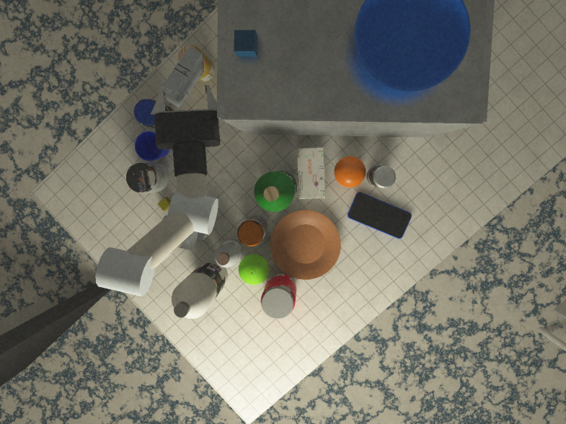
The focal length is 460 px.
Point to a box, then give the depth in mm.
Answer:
(311, 173), 1153 mm

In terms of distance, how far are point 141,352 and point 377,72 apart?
6.450 feet

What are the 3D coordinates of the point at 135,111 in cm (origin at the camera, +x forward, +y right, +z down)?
(108.8, -35.1, -23.9)

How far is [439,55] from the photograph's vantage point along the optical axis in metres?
0.796

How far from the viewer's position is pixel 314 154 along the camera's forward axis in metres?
1.148

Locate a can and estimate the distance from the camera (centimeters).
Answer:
(381, 176), 108.1 centimeters

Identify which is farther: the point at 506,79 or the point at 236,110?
the point at 506,79

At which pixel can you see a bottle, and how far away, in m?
[275, 190], 0.921 m

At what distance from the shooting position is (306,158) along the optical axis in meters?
1.150

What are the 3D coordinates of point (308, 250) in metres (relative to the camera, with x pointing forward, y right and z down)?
(1.240, 0.070, 0.105)

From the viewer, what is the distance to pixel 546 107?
3.843ft

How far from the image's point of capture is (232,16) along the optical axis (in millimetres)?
822

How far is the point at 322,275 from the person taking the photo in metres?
1.228

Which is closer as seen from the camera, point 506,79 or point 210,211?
point 210,211

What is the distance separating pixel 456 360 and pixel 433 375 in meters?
0.127

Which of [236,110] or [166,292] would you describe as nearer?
[236,110]

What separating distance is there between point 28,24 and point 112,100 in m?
0.527

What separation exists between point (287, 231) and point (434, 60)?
1.955ft

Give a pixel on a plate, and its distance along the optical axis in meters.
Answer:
(305,244), 1.239 meters

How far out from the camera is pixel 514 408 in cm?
220.0

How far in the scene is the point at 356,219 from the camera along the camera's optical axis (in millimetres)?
1220
